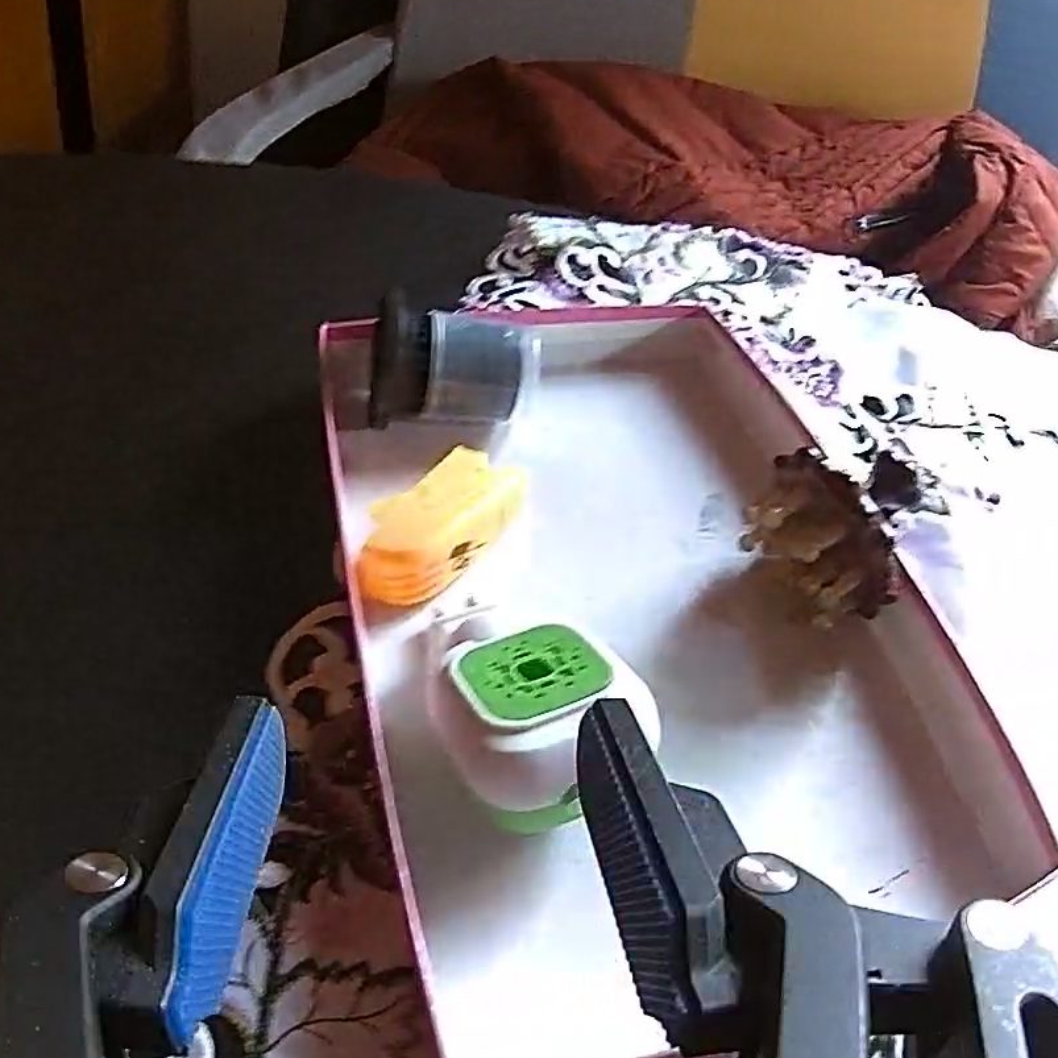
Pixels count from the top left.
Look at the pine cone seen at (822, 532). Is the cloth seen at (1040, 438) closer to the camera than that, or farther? Farther.
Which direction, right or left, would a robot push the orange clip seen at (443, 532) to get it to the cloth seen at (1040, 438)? Right.
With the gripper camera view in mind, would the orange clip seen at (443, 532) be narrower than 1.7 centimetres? No.
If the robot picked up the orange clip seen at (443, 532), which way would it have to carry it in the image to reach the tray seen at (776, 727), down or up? Down.
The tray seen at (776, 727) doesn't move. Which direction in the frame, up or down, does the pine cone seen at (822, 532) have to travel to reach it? Down.
